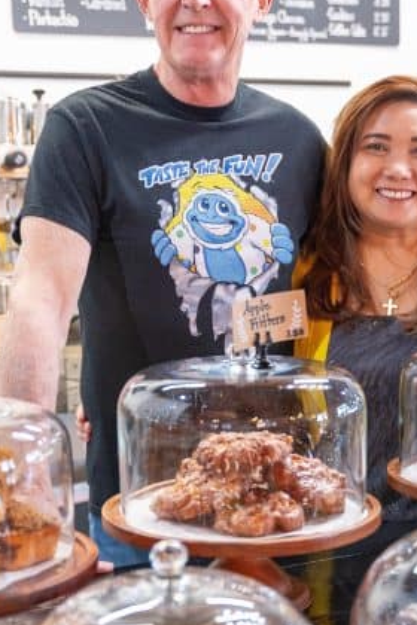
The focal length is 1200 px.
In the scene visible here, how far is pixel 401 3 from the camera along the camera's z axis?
497 centimetres

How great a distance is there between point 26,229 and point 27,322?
8.9 inches

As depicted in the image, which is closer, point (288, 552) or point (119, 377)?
point (288, 552)

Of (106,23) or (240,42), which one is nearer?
(240,42)

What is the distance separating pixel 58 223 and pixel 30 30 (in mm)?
2018

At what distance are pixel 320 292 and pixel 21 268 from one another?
62cm

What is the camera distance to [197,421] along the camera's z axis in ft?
6.74

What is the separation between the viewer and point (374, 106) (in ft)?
8.18

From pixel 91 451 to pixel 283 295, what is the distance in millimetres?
875

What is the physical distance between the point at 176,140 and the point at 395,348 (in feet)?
2.10

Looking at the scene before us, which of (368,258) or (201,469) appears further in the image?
(368,258)

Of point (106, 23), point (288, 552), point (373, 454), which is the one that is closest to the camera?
point (288, 552)

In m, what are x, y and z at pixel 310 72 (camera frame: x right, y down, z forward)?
(0.41, -0.96, 4.85)

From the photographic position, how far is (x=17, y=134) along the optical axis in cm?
387

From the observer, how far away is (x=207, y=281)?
2.55 m

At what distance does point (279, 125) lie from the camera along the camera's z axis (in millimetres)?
2677

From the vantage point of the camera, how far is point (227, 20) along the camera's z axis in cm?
257

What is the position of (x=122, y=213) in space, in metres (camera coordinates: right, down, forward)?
(-0.18, -0.20, 2.54)

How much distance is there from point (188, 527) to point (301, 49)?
11.0 ft

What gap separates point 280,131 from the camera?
105 inches

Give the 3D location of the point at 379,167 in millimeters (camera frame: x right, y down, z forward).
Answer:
(351, -298, 2473)

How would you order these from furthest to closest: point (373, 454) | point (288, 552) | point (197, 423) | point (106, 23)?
point (106, 23), point (373, 454), point (197, 423), point (288, 552)

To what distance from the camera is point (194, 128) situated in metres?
2.62
